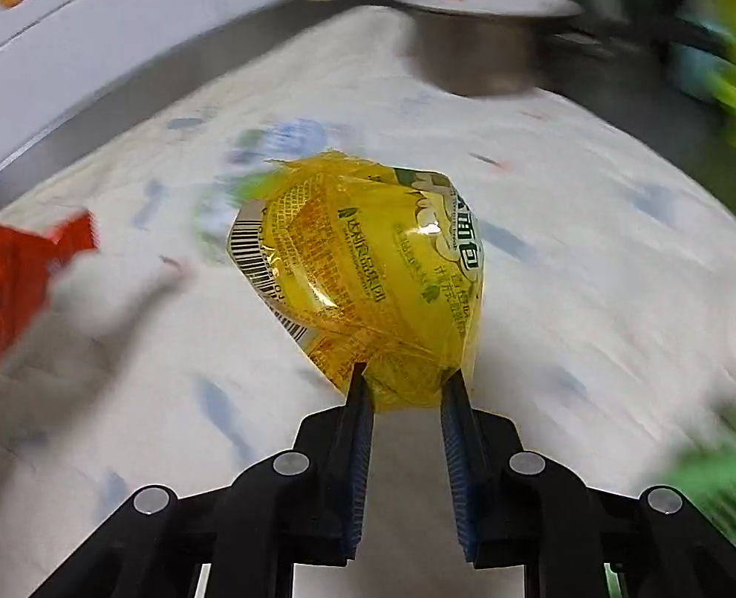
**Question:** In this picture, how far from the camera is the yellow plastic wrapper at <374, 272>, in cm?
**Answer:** roughly 11.6 cm

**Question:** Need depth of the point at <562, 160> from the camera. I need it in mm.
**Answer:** roughly 332 mm

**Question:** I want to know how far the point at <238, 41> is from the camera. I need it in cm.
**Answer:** roughly 43.9 cm

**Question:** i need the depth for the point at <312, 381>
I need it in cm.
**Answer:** roughly 25.6 cm

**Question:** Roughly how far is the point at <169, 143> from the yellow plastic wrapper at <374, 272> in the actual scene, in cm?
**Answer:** roughly 42.8 cm

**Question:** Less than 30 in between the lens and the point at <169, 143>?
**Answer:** yes

